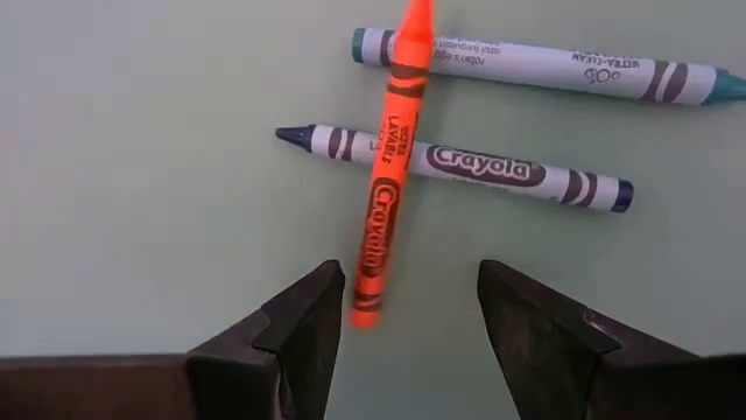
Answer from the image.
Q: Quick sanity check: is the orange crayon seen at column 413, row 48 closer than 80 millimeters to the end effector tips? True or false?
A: true
